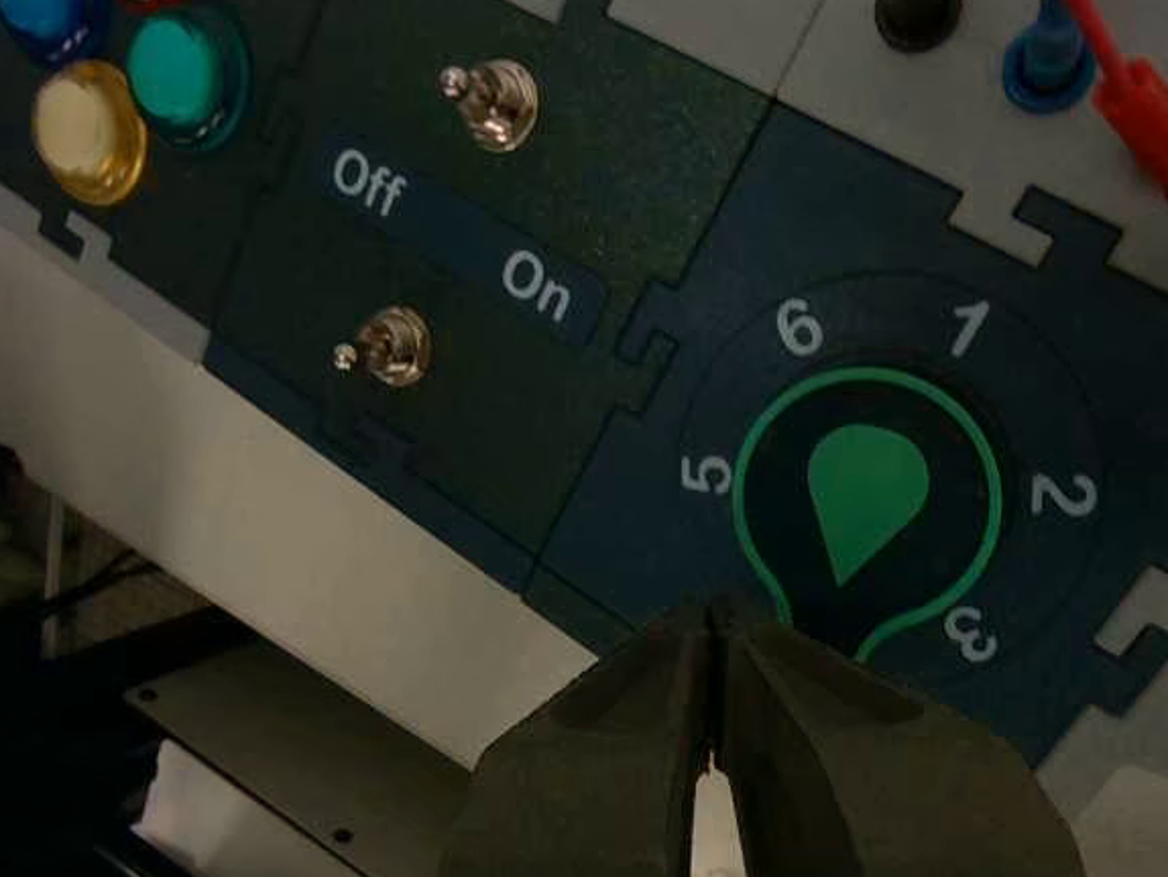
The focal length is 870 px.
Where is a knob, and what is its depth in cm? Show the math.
Location: (865, 497)
Edge pixels: (794, 388), (943, 611)
Size in pixels = sqrt((943 - 794)^2 + (611 - 388)^2) = 268 px
Actual size ≈ 4.1 cm
Depth = focal length * actual size / size in pixels = 870 * 4.1 / 268 = 13.3 cm
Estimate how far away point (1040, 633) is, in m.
0.146
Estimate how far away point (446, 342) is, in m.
0.180
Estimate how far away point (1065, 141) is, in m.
0.135
